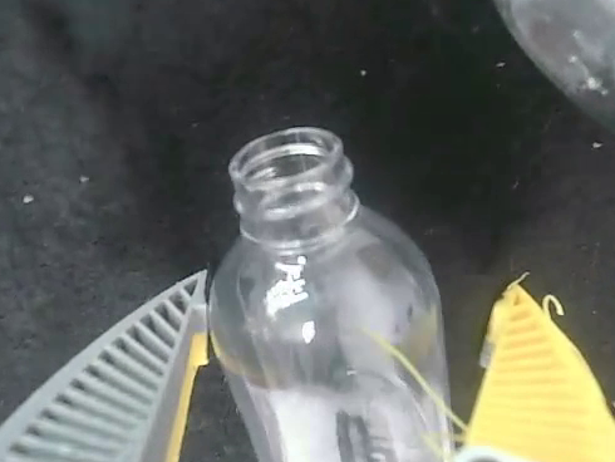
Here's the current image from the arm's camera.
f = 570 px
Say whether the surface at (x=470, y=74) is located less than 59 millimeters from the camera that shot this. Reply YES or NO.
NO.

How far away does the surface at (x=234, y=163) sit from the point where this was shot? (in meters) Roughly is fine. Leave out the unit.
0.11

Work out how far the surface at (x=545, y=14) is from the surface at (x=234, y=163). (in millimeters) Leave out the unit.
59

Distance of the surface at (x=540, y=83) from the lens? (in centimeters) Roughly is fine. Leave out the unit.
12

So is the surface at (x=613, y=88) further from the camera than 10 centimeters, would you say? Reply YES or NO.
NO.

